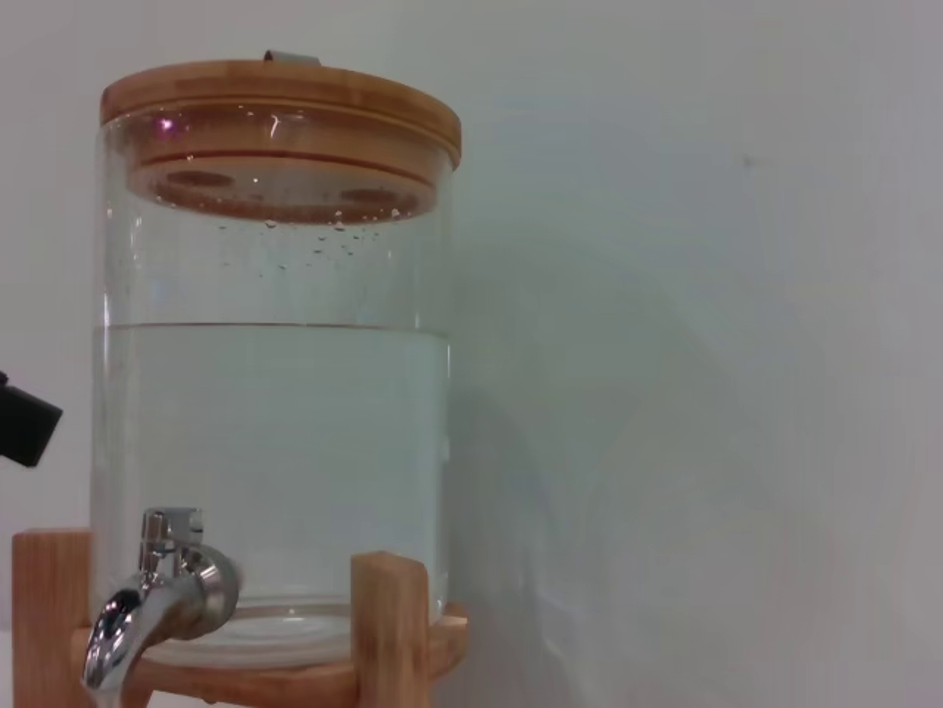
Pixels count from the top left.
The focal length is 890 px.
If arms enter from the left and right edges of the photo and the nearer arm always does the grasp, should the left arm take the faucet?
yes
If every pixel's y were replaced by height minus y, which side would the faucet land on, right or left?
left
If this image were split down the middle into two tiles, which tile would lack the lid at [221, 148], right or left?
right
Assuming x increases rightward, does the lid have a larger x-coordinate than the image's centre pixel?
no
